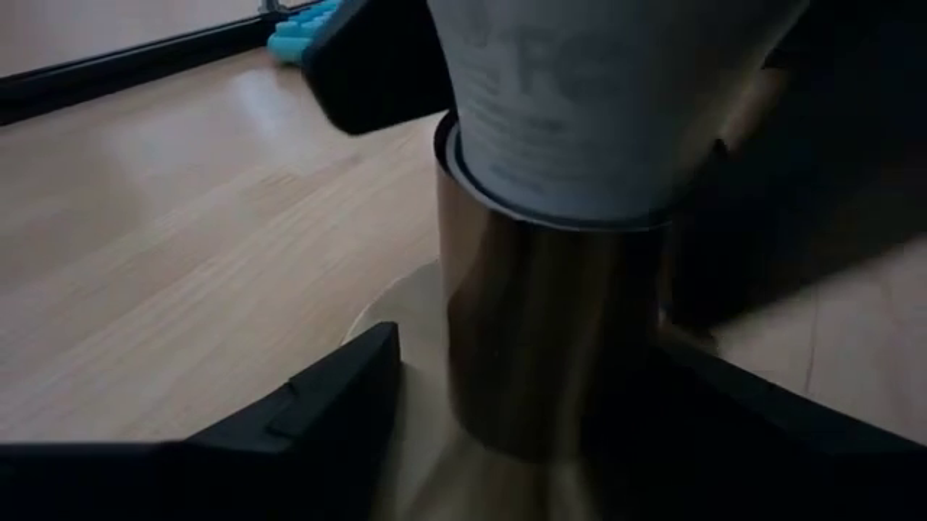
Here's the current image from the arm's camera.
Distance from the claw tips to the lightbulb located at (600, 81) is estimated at 7.3 centimeters.
